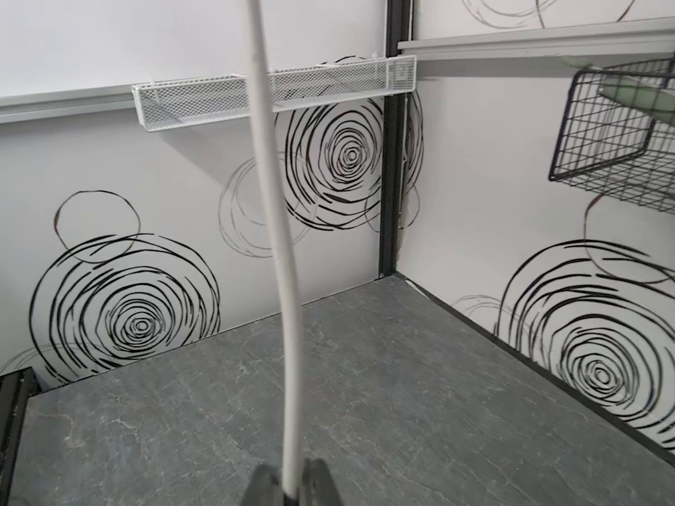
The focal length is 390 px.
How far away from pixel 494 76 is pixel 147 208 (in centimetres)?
58.4

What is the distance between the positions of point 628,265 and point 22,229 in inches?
32.98

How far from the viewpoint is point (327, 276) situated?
0.85 meters

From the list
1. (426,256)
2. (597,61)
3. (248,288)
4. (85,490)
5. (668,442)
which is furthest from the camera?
(426,256)

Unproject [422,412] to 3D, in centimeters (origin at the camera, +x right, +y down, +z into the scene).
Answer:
(11.0, 20.3, 53.5)

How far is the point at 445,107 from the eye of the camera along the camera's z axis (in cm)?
72.4

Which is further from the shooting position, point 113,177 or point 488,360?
point 488,360

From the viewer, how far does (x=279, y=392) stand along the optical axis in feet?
1.83

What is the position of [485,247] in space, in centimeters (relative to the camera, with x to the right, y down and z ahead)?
(25.3, -0.8, 71.2)

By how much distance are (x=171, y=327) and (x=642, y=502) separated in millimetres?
695

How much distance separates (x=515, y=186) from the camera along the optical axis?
0.64 m

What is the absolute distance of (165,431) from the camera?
49.1cm

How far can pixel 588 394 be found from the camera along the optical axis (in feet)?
1.96

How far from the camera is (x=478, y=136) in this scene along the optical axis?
0.68m

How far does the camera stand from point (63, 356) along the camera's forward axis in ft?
2.00

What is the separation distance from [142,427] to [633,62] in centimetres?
71.0

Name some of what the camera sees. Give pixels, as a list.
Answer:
- white cable (269, 157)

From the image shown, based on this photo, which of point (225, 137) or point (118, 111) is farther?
point (225, 137)
